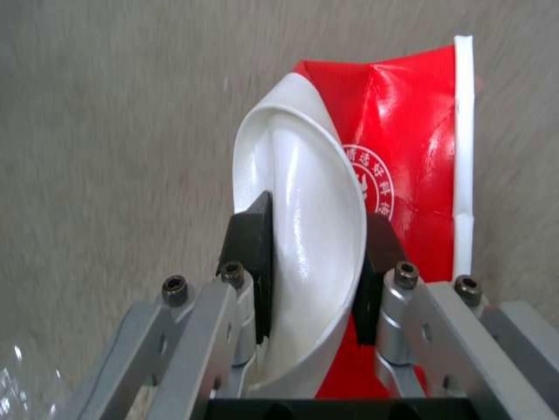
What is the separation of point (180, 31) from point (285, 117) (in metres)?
0.12

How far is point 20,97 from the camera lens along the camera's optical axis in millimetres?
215

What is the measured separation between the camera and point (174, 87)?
0.616 feet

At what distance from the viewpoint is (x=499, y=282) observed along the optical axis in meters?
0.16

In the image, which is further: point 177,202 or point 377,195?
point 177,202

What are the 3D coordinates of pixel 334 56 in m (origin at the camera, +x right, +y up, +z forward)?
(0.034, 0.072, 0.177)

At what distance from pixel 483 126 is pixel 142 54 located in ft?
0.71

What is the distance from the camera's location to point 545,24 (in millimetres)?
167

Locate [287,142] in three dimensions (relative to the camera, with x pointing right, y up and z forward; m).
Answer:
(0.003, 0.021, 0.118)

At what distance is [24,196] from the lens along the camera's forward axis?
0.20 metres

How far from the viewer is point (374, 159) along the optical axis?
0.490ft

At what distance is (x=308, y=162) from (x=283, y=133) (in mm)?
15

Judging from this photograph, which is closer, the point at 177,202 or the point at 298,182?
the point at 298,182

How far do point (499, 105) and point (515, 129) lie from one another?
0.01 m

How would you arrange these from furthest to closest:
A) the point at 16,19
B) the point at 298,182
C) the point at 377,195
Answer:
the point at 16,19
the point at 377,195
the point at 298,182

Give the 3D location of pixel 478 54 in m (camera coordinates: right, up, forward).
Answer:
(0.118, 0.070, 0.167)

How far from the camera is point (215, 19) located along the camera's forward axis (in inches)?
7.55

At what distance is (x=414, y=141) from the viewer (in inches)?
5.99

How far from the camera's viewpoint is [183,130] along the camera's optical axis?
18.7cm

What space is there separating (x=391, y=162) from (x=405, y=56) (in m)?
0.06

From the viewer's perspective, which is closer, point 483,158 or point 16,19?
point 483,158

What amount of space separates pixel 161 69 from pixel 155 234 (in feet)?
0.27

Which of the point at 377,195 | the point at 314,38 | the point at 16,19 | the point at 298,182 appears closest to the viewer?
the point at 298,182
